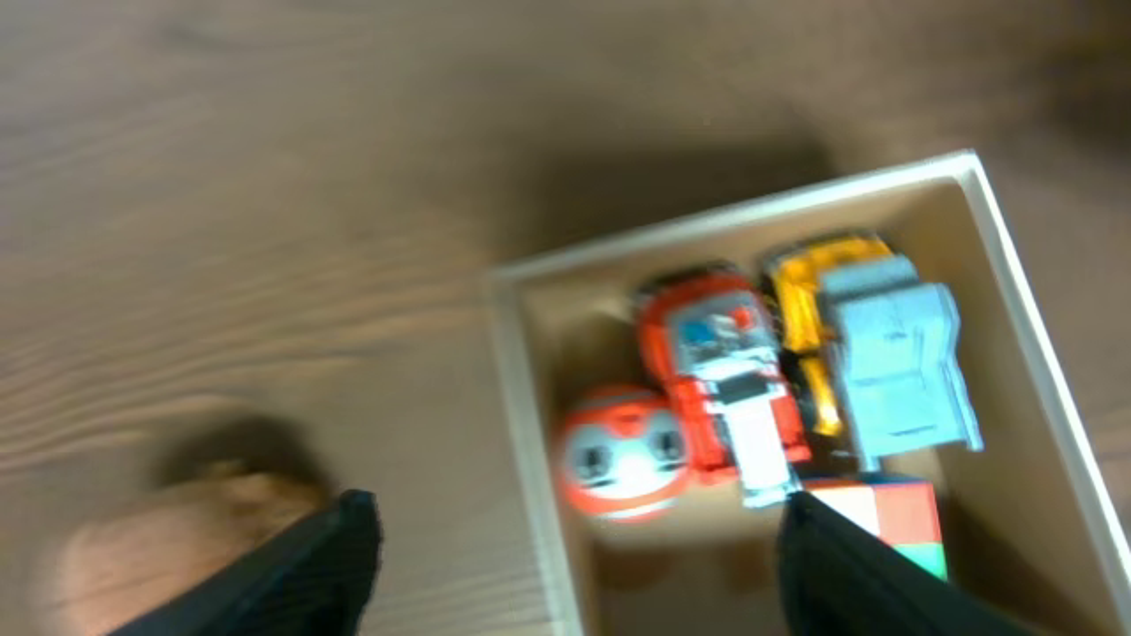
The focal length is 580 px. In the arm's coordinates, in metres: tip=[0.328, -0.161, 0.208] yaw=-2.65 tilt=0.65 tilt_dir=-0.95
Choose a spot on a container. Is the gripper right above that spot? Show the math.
Container: at (668, 575)
Spot straight below the gripper: (599, 465)
Offset right in the picture ≈ 0.033 m
Offset up in the picture ≈ -0.059 m
Picture right, in the arm's axes = (cos(yaw), sin(yaw)) = (cos(-2.65), sin(-2.65)) = (-0.882, -0.472)
Picture up, in the arm's axes = (-sin(yaw), cos(yaw)) = (0.472, -0.882)
Move = offset right × picture right + offset up × picture up = 0.033 × (-0.882, -0.472) + (-0.059) × (0.472, -0.882) = (-0.057, 0.036) m
Goal = tip + move = (0.328, -0.161) + (-0.057, 0.036) = (0.271, -0.125) m
Length of the move = √((-0.057)² + 0.036²) = 0.067 m
Lined up (within 0.02 m)? 0.067 ≥ 0.02, so no
